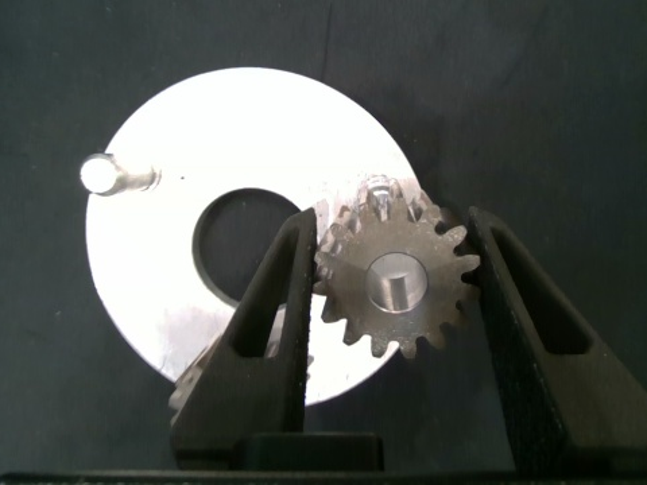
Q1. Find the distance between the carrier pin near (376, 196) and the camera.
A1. 105 mm

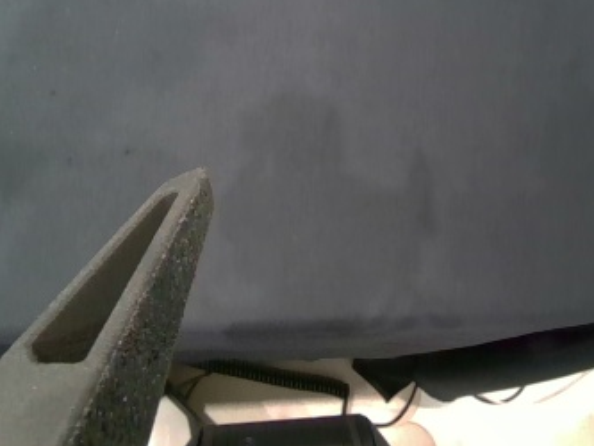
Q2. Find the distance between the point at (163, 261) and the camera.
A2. 102 mm

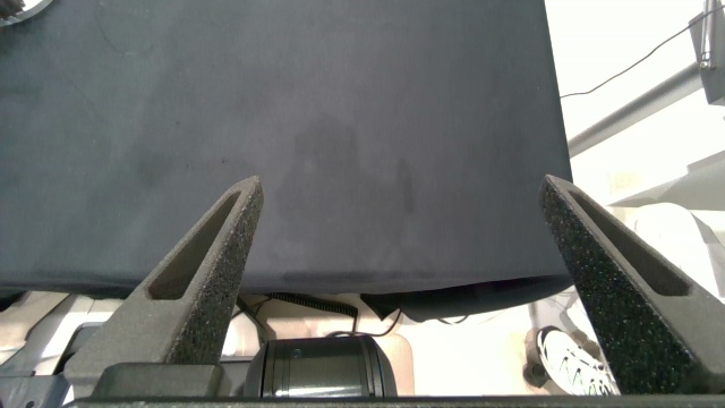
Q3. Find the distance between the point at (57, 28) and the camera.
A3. 352 mm

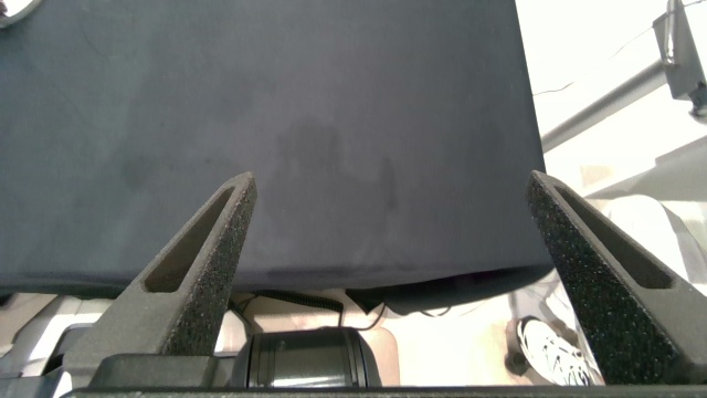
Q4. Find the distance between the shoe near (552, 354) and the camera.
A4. 985 mm

